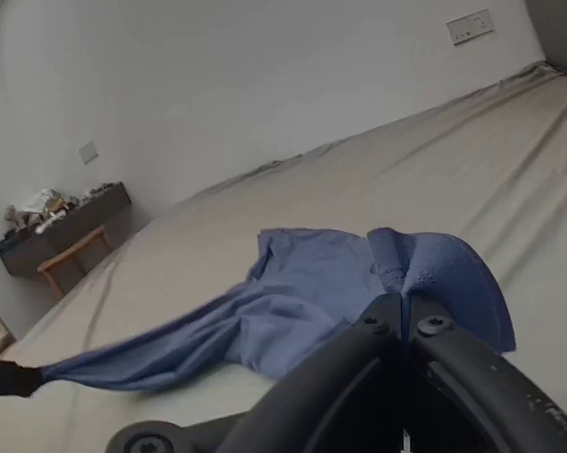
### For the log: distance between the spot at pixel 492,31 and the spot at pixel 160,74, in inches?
60.7

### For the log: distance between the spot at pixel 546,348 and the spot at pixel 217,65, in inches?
64.2

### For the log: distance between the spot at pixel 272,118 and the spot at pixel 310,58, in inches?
12.5

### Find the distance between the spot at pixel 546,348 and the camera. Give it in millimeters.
275

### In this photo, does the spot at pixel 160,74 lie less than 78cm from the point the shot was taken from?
no

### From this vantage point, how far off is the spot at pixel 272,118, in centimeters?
159.2

